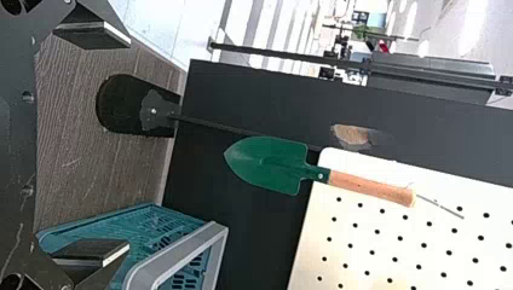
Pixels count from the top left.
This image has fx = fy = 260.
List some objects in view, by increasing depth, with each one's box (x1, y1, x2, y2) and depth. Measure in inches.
white perforated board: [289, 149, 513, 290], 14.3 in
teal plastic basket: [36, 204, 209, 290], 14.5 in

